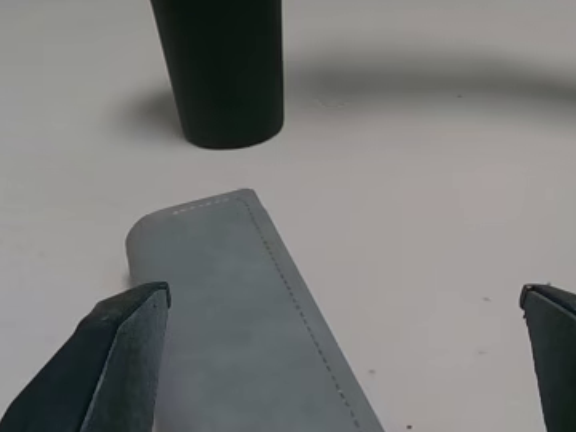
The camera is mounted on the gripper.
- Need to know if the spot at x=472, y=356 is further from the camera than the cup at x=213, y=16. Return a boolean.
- False
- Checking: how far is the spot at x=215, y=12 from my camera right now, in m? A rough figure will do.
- Approximately 0.31 meters
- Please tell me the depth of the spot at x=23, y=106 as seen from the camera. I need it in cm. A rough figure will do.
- Approximately 43 centimeters
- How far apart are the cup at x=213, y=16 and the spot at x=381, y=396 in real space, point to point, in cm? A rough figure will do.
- Approximately 20 centimeters
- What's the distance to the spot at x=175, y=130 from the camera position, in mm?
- Approximately 382 millimeters
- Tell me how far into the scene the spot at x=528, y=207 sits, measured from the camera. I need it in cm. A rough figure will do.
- Approximately 28 centimeters
